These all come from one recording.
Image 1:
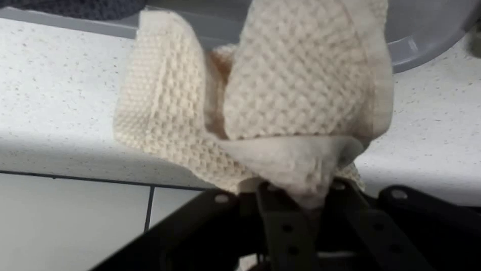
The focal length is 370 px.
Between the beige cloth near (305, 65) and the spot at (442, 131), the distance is 32.3 centimeters.
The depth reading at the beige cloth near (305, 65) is 12.6 centimeters.
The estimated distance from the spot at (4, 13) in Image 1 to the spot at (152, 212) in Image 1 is 26.6 centimeters.
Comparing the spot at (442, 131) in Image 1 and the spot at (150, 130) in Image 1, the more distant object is the spot at (442, 131) in Image 1.
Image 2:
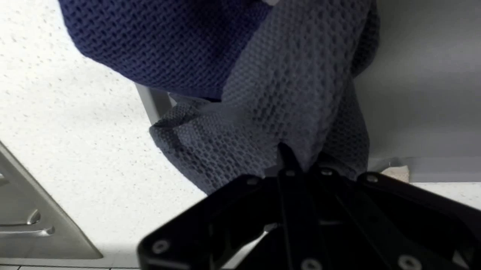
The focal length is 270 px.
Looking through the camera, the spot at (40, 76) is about 26.6 centimeters away.
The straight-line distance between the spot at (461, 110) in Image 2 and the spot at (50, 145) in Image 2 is 43.2 centimeters.
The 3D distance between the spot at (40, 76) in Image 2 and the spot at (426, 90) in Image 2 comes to 35.4 centimeters.
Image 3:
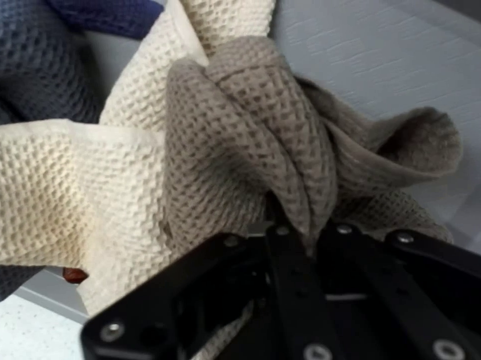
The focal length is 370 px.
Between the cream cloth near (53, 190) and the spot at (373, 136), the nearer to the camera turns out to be the spot at (373, 136).
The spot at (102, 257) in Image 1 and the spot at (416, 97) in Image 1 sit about 35.8 centimeters from each other.
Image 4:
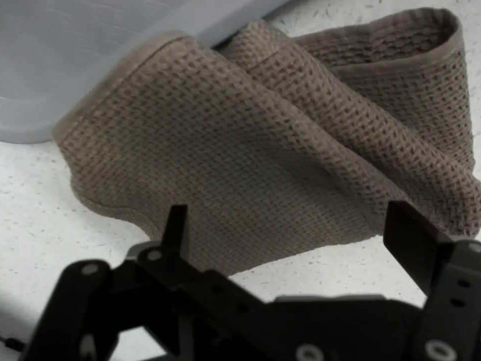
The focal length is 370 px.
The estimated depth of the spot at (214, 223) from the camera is 22.3 centimeters.
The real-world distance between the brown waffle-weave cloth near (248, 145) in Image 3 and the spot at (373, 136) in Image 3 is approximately 5.0 centimeters.
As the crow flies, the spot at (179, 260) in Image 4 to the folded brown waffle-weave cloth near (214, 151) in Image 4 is 8.9 centimeters.
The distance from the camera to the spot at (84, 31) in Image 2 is 15.6 centimeters.
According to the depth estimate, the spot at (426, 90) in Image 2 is 23.4 centimeters from the camera.
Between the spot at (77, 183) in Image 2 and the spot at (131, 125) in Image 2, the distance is 14.6 centimeters.
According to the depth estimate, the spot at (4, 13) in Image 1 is 25.4 centimeters from the camera.
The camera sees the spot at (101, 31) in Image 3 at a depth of 19.0 centimeters.
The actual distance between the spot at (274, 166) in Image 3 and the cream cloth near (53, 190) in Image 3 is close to 12.9 centimeters.
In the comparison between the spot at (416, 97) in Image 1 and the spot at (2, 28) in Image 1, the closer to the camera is the spot at (2, 28) in Image 1.
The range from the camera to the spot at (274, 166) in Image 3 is 12.2 centimeters.
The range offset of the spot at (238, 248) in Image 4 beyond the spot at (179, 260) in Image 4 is 13.5 centimeters.
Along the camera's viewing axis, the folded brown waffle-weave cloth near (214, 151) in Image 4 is 18.7 centimeters out.
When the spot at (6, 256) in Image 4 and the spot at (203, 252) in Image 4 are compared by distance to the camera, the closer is the spot at (203, 252) in Image 4.
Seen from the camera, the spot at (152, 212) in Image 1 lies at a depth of 43.8 centimeters.
